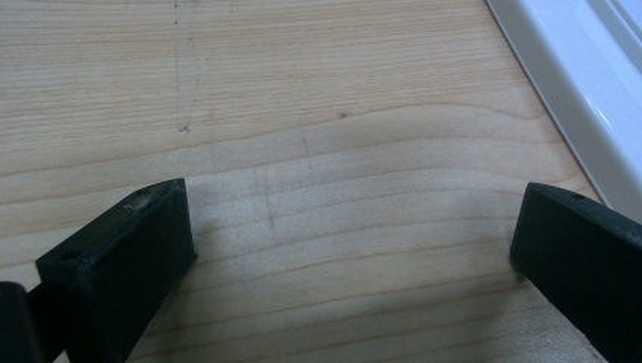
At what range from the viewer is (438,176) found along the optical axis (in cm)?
10.6

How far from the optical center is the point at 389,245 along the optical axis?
0.317 ft

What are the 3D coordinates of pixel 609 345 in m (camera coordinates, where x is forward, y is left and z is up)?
(0.063, -0.055, -0.031)

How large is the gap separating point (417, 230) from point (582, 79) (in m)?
0.08

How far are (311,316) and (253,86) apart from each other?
81 millimetres

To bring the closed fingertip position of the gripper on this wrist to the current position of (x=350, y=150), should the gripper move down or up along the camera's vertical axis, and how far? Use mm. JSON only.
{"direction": "up", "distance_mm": 18}

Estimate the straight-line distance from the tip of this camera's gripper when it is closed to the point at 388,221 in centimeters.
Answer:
1.8

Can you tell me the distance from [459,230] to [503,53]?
0.256ft

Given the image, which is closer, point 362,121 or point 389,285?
point 389,285

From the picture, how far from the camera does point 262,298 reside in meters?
0.09

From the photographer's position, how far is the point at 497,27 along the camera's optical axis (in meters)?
0.14

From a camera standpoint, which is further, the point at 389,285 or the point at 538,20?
the point at 538,20

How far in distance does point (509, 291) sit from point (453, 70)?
80mm

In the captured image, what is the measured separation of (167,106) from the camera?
0.384ft

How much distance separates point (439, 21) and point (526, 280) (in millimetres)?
104

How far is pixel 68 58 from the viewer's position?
12.6 cm

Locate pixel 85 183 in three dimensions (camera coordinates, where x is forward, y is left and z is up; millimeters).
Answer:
(105, 76, -1)

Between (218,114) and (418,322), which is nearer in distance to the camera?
(418,322)

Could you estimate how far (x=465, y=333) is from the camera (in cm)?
8.7

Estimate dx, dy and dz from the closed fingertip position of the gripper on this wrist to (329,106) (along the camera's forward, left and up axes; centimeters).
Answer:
(0.4, 0.7, 3.4)

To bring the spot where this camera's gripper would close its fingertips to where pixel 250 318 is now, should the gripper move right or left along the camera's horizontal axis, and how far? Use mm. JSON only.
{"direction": "left", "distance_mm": 29}

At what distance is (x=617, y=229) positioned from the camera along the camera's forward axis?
0.06 meters

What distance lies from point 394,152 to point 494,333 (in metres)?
0.06

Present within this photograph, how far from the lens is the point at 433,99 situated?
0.390 ft

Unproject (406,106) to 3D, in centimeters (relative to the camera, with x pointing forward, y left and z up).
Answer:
(11.7, -3.1, 2.7)
